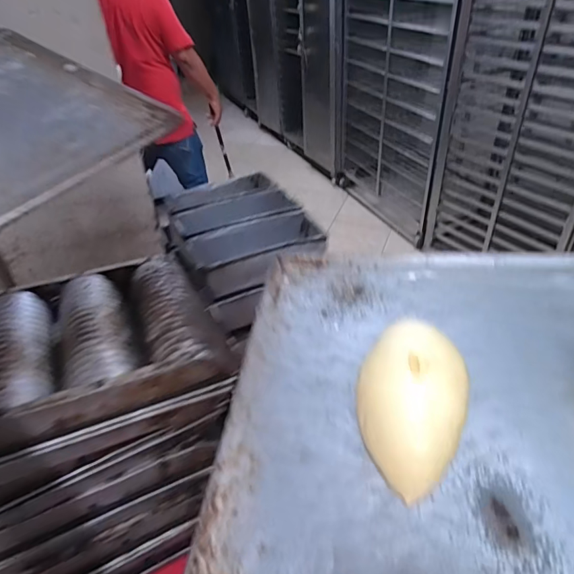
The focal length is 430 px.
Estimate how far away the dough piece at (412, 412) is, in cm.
30.1
